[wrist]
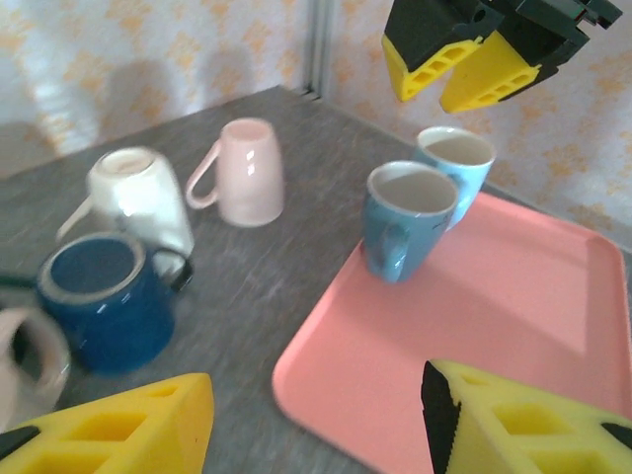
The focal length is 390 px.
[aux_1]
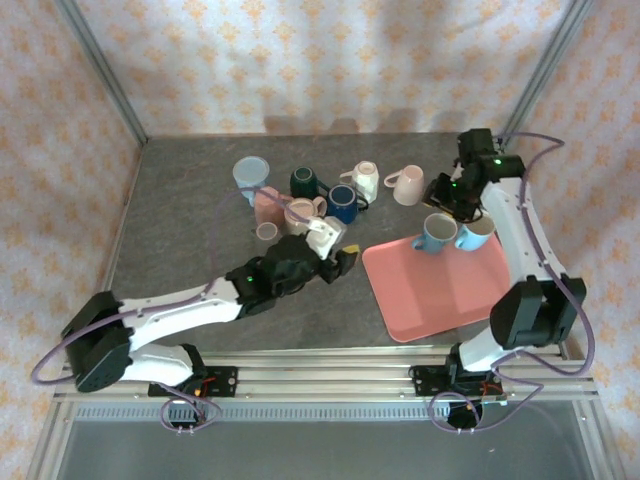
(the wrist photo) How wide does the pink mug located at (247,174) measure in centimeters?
9.8
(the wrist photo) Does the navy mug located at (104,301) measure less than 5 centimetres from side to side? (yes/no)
No.
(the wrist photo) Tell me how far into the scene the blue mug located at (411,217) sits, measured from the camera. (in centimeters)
32.5
